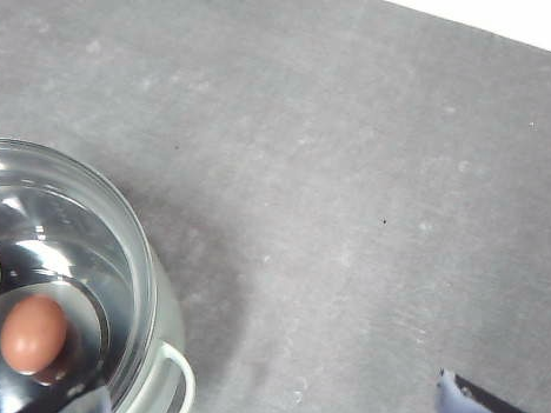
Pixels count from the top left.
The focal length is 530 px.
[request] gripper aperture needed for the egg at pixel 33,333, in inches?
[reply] 1.8 in.
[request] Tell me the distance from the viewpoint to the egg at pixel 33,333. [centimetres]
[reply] 38.3 cm.
